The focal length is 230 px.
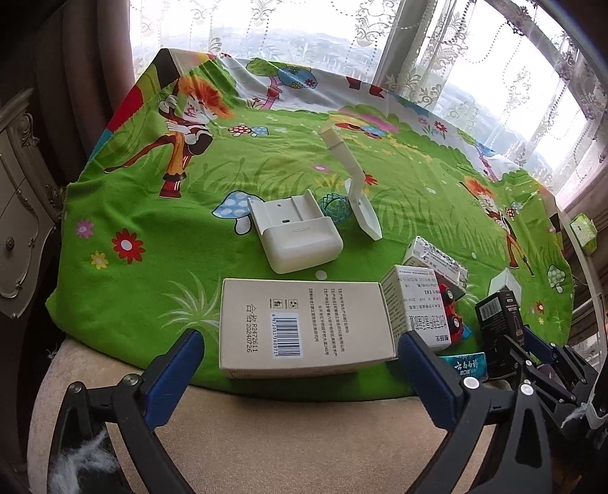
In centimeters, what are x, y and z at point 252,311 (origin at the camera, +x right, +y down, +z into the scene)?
(-2.4, 2.5, 11.4)

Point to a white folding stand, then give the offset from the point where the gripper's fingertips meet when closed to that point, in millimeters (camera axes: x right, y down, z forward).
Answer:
(357, 190), offset (53, -101, 72)

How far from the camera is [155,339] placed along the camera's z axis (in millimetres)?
142

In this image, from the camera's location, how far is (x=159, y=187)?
217mm

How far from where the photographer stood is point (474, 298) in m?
0.220

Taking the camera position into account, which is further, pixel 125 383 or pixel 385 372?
pixel 385 372

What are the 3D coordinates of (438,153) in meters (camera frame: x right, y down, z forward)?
(0.323, -0.255, 0.434)

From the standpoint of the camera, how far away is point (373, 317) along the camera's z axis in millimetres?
125

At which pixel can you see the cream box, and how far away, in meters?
(304, 327), 0.115 meters

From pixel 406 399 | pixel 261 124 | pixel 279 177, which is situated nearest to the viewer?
pixel 406 399

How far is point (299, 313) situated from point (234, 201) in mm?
155

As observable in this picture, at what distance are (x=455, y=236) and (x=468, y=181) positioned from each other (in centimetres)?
25.0

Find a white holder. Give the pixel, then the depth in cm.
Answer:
[300,236], 18.5 cm

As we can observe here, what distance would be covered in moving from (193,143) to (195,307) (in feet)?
0.772

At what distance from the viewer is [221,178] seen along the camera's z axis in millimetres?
245

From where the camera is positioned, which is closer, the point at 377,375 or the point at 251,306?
the point at 251,306

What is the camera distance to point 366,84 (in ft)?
1.462

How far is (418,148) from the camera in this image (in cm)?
41.8

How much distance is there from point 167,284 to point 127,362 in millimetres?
73

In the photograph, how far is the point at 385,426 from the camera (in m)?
0.109
